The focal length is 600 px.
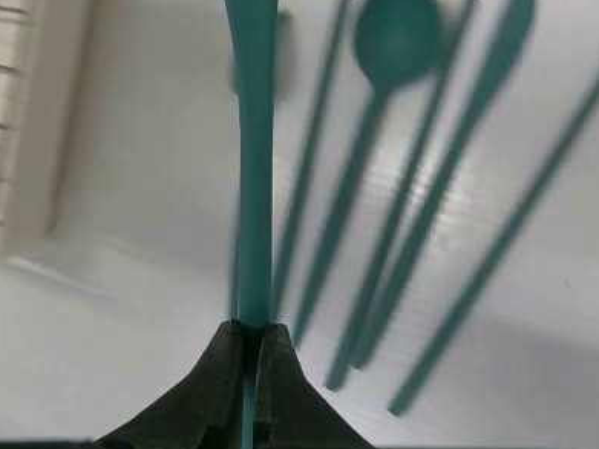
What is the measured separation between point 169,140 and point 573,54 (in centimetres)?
20.0

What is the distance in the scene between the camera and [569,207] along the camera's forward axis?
251 millimetres

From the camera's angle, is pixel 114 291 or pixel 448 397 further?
pixel 114 291

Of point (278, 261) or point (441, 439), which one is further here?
point (278, 261)

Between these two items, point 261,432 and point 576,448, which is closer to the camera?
point 261,432

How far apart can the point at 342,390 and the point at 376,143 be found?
11.8 centimetres

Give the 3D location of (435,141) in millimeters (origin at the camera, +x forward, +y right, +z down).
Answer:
(273, 61, -37)

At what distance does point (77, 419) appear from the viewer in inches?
13.88

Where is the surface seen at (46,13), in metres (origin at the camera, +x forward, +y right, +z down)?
(0.307, -0.129, -0.108)

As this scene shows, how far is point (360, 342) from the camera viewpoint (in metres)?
0.28

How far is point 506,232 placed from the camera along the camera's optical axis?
260mm

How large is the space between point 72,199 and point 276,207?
0.445 ft

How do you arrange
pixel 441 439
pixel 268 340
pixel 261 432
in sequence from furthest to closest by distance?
pixel 441 439
pixel 268 340
pixel 261 432

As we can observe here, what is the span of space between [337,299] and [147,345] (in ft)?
0.38

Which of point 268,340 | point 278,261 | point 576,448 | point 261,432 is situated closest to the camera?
point 261,432

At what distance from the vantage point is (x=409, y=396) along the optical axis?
274mm

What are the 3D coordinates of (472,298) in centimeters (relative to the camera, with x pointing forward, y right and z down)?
(26.5, 7.6, 3.2)

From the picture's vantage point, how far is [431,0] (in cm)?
26.0

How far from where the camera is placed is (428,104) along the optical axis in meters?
0.27

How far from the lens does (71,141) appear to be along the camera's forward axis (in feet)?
1.17

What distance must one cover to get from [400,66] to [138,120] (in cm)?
15.0

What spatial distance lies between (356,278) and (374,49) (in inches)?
4.11

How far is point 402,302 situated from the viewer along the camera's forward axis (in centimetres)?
27.8
